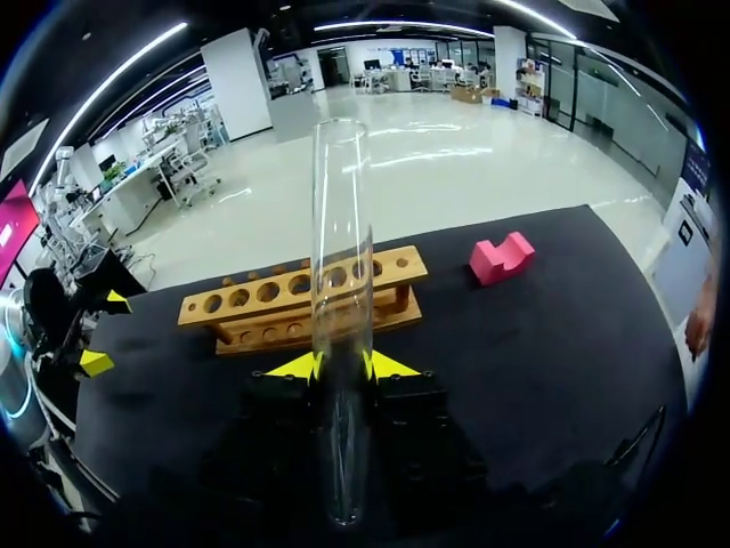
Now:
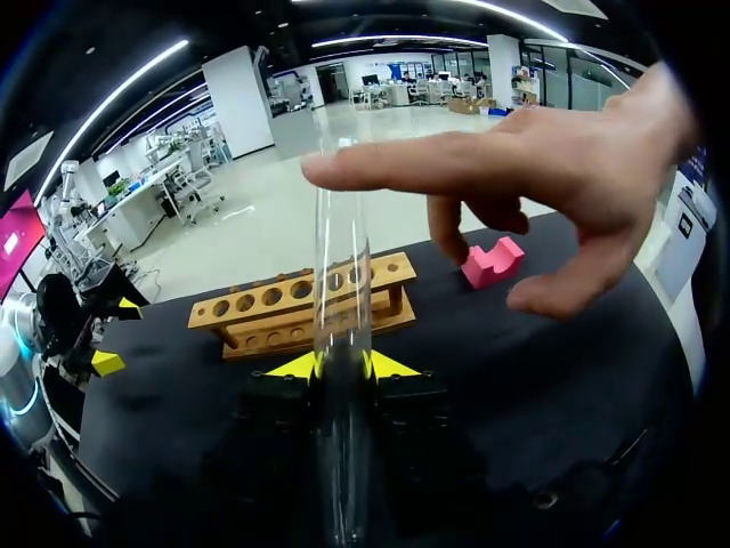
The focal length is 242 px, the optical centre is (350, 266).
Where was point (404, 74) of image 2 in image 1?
[406, 60]
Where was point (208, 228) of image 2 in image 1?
[204, 211]
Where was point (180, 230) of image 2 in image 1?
[176, 213]
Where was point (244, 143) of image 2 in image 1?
[242, 125]
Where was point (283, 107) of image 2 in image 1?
[282, 90]
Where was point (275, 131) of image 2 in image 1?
[273, 114]
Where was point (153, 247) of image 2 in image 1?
[149, 230]
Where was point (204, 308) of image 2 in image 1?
[195, 303]
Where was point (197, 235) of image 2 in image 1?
[193, 218]
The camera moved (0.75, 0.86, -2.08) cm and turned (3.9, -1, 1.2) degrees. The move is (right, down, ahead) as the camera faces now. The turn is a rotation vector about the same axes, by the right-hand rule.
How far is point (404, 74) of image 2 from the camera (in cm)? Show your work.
Match in image 1: (406, 60)
Lens distortion: too large to triangulate
Estimated depth ≈ 486.7 cm
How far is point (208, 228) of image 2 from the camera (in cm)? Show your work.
Match in image 1: (204, 211)
Lens distortion: too large to triangulate
Estimated depth ≈ 231.5 cm
